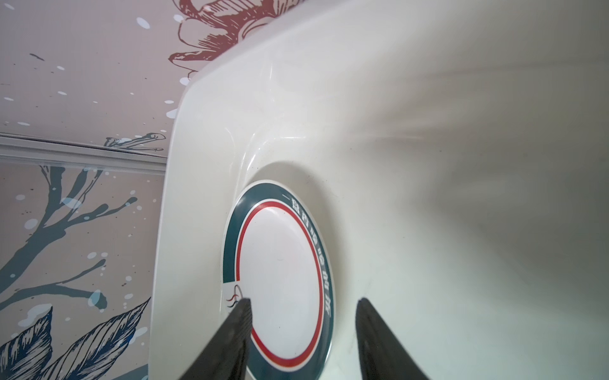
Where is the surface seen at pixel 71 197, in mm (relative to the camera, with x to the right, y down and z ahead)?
(-502, 22, 462)

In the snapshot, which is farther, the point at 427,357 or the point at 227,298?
the point at 227,298

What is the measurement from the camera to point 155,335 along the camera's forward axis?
0.239 metres

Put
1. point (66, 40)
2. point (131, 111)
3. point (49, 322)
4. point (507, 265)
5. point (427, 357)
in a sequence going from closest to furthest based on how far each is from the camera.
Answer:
1. point (507, 265)
2. point (427, 357)
3. point (66, 40)
4. point (131, 111)
5. point (49, 322)

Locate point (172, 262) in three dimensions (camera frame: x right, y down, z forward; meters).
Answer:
(-0.148, 0.080, 0.242)

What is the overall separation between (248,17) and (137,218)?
54.0 cm

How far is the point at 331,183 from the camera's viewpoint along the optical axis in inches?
6.65

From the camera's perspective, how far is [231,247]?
0.262m

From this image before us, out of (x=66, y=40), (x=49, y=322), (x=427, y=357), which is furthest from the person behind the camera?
(x=49, y=322)

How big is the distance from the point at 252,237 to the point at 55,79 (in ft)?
1.063

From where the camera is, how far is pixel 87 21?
0.673 ft

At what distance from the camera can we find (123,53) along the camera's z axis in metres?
0.243

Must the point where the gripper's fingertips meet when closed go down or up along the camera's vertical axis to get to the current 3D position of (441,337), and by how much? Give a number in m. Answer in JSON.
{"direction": "down", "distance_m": 0.024}

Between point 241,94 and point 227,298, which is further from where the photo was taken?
point 227,298

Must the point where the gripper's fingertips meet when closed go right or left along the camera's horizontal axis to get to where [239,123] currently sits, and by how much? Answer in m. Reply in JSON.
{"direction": "left", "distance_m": 0.061}

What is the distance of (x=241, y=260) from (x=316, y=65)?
22.0 centimetres

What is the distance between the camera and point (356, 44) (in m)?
0.085

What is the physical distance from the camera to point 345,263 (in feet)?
0.518

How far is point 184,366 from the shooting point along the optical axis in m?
0.247

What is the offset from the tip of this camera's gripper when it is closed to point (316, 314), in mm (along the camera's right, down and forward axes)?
(12, 45, 77)

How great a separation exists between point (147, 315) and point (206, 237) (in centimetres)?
44.7

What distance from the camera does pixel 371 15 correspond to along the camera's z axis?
7.2 centimetres

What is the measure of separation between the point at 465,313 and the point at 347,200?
86 mm

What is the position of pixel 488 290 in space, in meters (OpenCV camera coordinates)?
(0.086, 0.045, 0.099)

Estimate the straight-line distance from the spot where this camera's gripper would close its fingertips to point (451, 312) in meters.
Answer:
0.079

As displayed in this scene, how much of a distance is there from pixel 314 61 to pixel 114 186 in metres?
0.620
